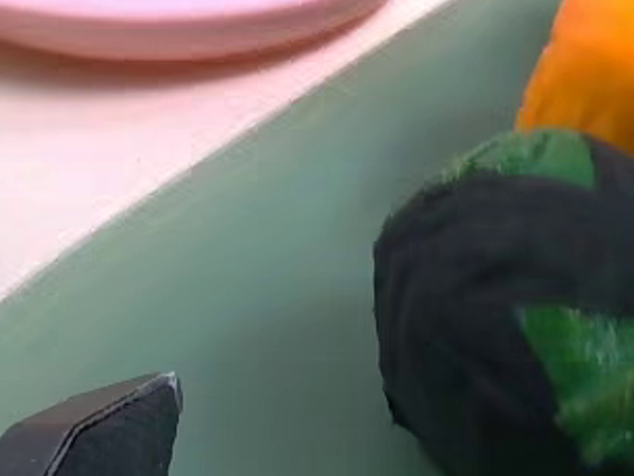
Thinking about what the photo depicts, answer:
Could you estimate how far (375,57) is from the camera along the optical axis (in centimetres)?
24.5

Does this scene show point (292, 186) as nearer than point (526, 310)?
No

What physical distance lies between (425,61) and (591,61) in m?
0.095

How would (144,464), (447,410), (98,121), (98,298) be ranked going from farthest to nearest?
(98,121) → (98,298) → (447,410) → (144,464)

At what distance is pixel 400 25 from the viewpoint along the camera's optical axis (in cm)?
26.0

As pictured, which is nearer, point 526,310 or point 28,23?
point 526,310

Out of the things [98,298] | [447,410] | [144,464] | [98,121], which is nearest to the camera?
[144,464]

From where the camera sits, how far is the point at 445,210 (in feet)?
0.406

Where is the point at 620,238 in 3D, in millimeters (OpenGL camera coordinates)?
(43, 0, -114)

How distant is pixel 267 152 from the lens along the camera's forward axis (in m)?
0.213

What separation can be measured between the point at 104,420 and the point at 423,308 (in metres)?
0.052

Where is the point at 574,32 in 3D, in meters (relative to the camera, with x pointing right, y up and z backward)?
(0.050, 0.039, -0.159)

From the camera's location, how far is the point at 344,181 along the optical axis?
8.05 inches

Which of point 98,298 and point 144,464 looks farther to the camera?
point 98,298

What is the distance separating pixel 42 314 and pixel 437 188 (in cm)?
9.0

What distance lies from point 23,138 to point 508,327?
152 mm

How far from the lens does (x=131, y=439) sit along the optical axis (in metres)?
0.088

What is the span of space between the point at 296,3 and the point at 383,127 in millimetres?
43

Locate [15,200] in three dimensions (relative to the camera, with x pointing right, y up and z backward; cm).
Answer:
(-7.0, 0.8, -20.2)

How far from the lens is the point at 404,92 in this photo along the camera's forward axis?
0.232 metres

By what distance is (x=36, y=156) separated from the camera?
8.43 inches

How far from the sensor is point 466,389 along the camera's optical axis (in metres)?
0.114

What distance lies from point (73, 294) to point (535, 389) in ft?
0.348
